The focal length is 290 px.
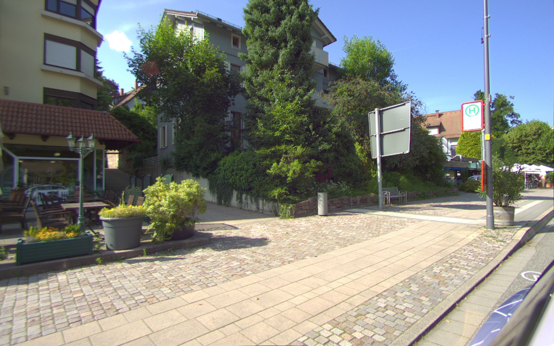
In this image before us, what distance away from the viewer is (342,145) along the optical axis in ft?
47.3

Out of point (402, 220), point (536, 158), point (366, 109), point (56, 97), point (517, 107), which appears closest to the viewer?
point (402, 220)

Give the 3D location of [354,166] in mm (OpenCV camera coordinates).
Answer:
(3974, -135, 14017)

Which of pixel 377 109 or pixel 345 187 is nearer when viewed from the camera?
pixel 377 109

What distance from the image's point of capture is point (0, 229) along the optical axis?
7.61 m

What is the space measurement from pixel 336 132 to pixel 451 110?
62.7 metres

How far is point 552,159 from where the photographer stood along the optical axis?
45397 mm

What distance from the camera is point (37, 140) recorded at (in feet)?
41.2

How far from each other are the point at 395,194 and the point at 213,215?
29.1 feet

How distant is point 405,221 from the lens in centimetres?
855

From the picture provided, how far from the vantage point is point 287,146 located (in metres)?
10.9

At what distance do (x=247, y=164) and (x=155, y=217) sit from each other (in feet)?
19.2

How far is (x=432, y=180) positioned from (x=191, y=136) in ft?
51.4

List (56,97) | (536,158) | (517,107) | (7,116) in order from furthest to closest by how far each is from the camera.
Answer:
(517,107) → (536,158) → (56,97) → (7,116)

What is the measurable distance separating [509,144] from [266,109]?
54.2 meters

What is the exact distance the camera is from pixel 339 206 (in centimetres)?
1163

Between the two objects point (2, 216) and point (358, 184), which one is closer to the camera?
point (2, 216)

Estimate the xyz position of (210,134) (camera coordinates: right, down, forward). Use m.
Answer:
(-3.23, -1.76, 14.78)

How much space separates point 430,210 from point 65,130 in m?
15.3

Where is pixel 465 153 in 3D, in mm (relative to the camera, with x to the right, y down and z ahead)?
(34818, -2811, 51857)

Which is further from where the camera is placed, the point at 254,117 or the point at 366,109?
the point at 366,109

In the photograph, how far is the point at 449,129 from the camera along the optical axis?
199ft

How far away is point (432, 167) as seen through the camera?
21066mm
